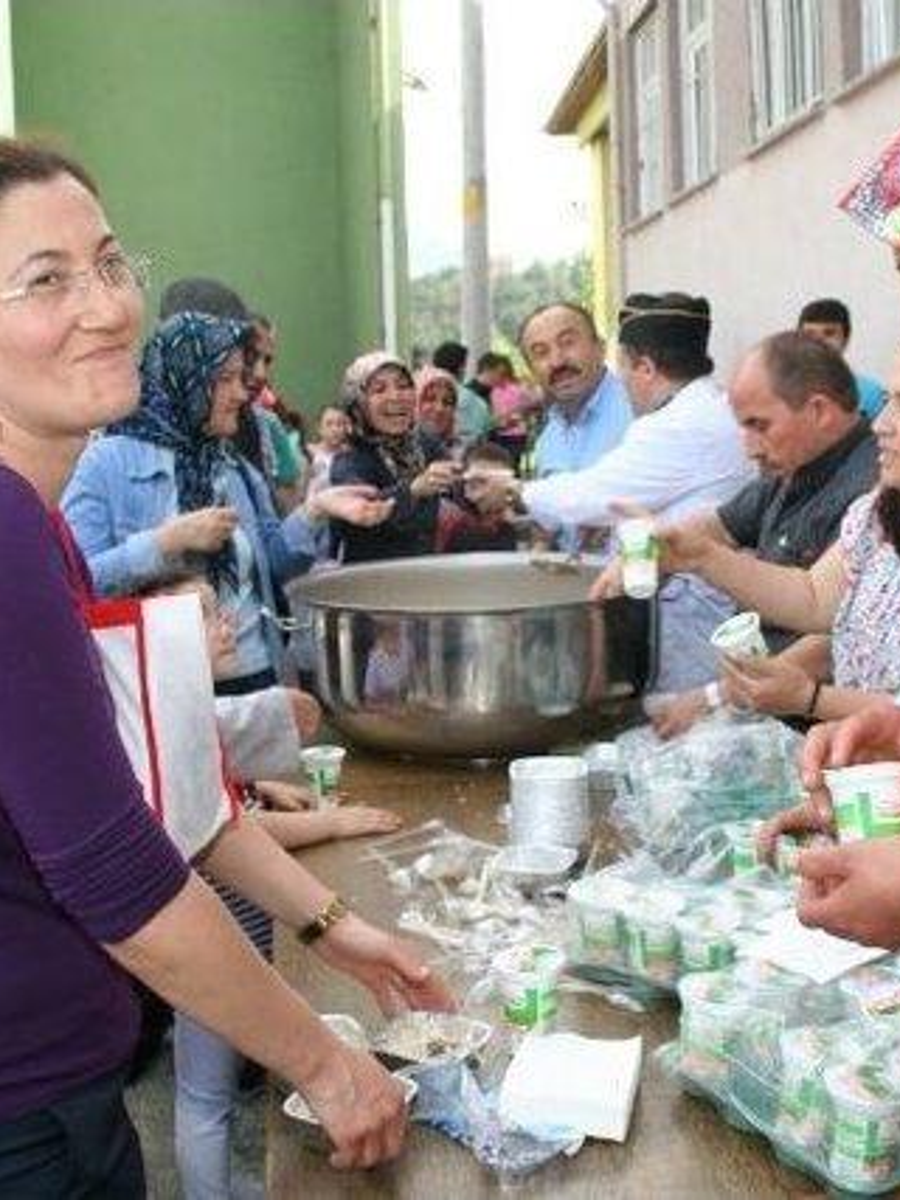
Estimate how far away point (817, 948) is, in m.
1.44
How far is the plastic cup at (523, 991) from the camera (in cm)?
156.3
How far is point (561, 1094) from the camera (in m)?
1.35
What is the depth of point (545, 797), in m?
2.10
